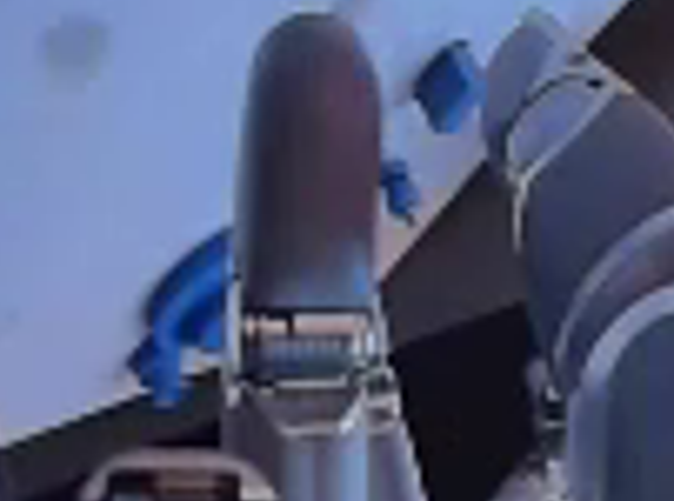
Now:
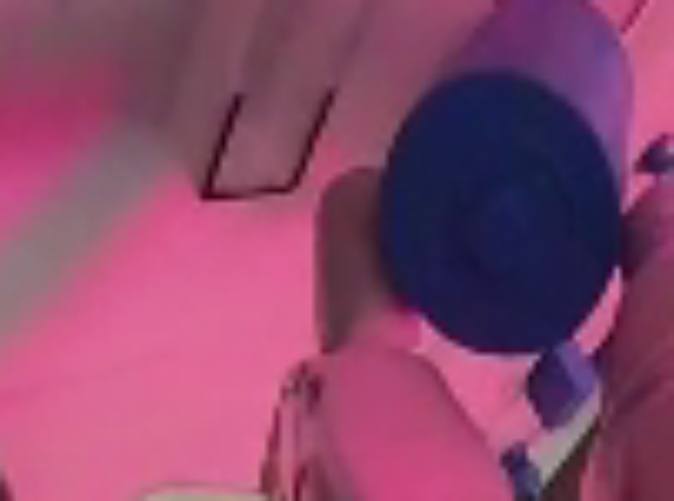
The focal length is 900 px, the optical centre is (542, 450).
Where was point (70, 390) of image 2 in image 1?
out of view
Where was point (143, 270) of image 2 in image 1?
out of view
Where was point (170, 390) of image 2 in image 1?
out of view
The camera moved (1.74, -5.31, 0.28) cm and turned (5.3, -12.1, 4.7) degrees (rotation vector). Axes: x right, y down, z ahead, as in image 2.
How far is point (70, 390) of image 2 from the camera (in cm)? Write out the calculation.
Same point in image 1: out of view, so can't triangulate
Estimated depth ≈ 15.7 cm
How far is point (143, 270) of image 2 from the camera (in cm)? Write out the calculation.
Same point in image 1: out of view, so can't triangulate
Estimated depth ≈ 14.9 cm
